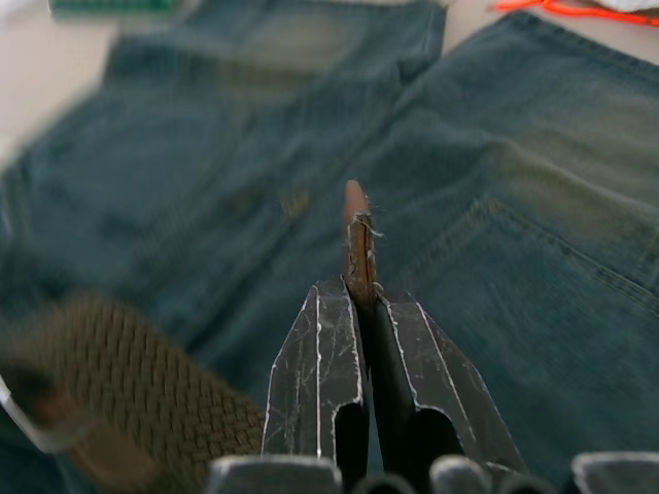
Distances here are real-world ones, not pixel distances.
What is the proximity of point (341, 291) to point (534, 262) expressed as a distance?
159 millimetres

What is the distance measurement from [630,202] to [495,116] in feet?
0.314

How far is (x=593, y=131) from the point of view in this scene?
26.3 cm

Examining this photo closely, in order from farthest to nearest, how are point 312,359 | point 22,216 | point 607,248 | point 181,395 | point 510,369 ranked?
point 22,216
point 607,248
point 510,369
point 181,395
point 312,359

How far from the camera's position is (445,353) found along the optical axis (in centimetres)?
6.9

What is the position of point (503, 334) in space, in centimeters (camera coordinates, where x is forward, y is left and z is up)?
(18.6, -8.0, -4.2)

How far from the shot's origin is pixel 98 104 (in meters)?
0.335

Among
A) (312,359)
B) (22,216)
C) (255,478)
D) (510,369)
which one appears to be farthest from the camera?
(22,216)

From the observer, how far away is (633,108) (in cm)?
27.6

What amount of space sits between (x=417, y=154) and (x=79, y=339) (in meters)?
0.203

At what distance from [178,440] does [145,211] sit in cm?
15.7

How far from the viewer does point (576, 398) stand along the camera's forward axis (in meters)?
0.168

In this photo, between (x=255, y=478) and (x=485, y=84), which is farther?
(x=485, y=84)

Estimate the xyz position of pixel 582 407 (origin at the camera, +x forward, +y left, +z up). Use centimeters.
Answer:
(16.6, -10.5, -6.7)

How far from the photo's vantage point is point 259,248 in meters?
0.221

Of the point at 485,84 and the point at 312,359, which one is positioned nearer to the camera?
the point at 312,359

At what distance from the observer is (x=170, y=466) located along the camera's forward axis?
0.140 metres

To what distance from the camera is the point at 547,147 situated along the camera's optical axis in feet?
0.824

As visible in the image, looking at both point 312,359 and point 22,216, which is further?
point 22,216

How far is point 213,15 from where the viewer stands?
0.404 m

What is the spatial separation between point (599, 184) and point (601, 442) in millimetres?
144

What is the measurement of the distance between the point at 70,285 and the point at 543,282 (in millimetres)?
250

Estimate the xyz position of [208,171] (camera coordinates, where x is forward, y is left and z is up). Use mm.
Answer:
(269, 81, 49)
